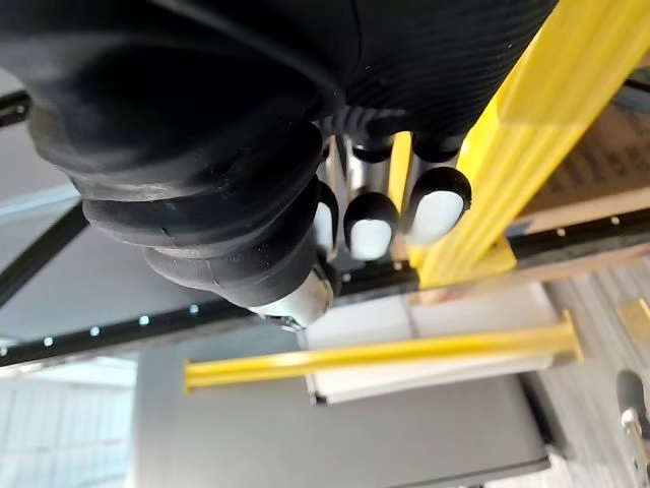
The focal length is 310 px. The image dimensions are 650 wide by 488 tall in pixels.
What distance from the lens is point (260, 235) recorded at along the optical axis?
0.070 meters

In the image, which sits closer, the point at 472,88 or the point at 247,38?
the point at 247,38

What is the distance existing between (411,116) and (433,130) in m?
0.011

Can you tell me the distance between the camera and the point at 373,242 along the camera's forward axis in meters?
0.120

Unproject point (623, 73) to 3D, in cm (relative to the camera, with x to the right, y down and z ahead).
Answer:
(16.2, -9.6, 15.8)

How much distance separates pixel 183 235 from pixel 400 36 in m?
0.059

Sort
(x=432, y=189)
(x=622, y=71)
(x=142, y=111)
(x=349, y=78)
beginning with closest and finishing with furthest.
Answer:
1. (x=142, y=111)
2. (x=349, y=78)
3. (x=432, y=189)
4. (x=622, y=71)

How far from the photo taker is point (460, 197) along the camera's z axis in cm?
10.3

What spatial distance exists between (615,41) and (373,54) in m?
0.164

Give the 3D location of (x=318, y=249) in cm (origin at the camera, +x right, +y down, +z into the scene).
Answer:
(0.1, -0.2, 11.4)

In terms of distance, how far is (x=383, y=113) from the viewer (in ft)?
0.288

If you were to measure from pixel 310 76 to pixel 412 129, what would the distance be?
4.8 cm

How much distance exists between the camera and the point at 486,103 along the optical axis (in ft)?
0.288

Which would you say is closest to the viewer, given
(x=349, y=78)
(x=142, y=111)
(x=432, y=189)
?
(x=142, y=111)

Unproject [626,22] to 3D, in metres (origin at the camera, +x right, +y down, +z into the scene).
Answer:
(0.144, -0.108, 0.136)

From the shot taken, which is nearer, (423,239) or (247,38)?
(247,38)

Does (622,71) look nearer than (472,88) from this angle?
No

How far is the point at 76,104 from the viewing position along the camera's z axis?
0.136ft

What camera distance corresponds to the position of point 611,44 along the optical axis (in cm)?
14.5

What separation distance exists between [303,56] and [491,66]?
0.048 meters

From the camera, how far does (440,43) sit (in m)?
0.065

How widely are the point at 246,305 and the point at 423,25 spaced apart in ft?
0.255

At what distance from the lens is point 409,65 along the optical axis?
0.070 m
